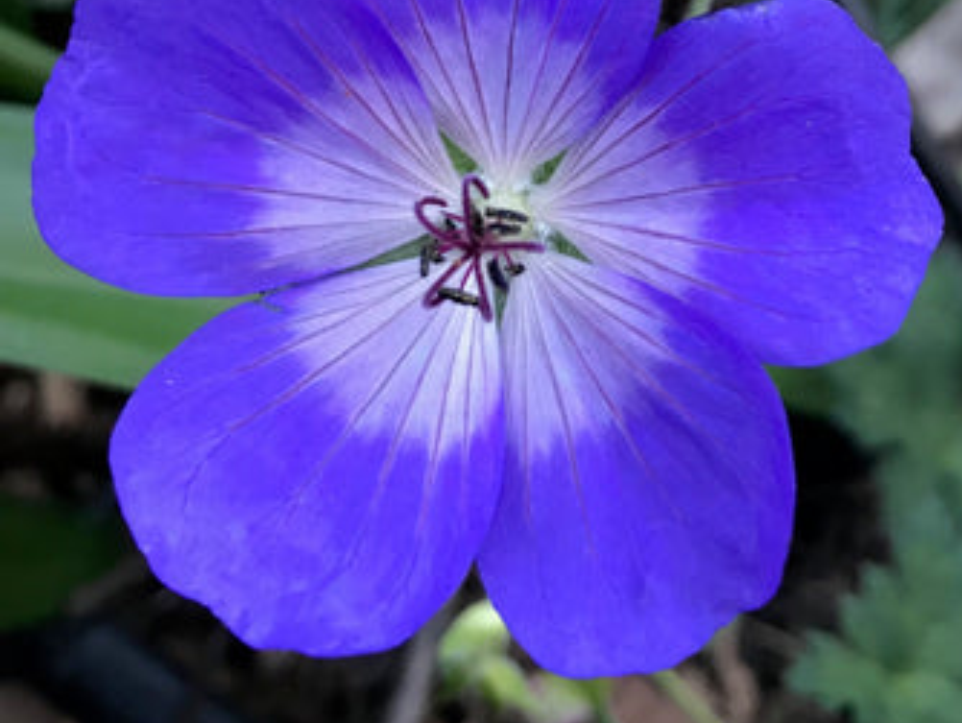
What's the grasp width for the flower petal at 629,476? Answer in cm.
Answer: 1.8 centimeters.
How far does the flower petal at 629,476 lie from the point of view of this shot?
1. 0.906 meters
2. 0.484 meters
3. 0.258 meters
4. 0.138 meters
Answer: 4
